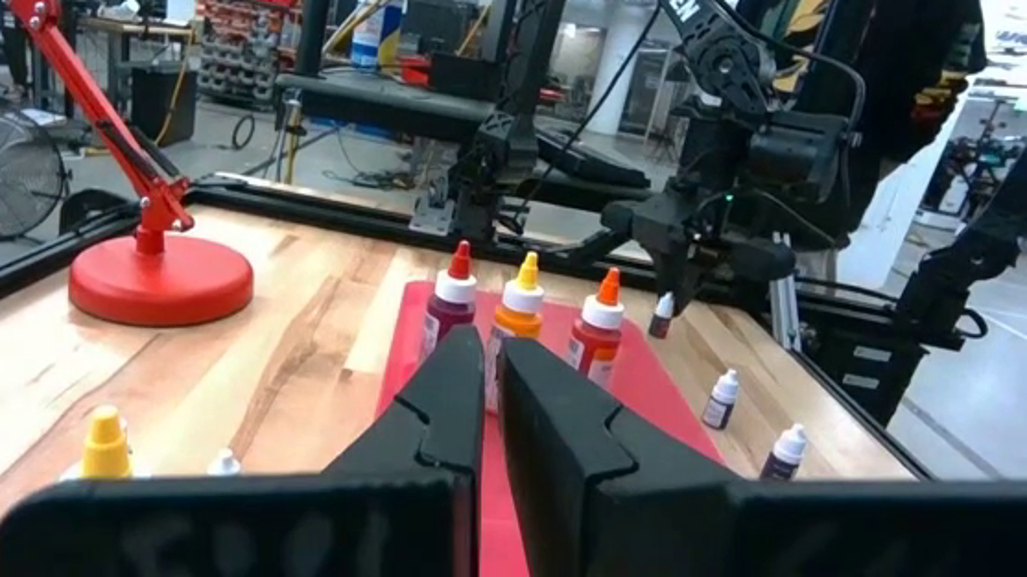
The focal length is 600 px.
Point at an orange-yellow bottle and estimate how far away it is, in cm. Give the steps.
Location: (517, 316)
Opposite edges: (493, 328), (538, 338)
Size in pixels = √((538 − 493)² + (338 − 328)²) = 46 px
Physical size ≈ 3.3 cm
Distance = focal length × physical size / size in pixels = 600 × 3.3 / 46 = 43.0 cm
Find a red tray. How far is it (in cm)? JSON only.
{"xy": [644, 389], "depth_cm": 47.6}
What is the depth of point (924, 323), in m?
0.770
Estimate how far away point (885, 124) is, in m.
1.028
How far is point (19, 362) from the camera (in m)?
0.394
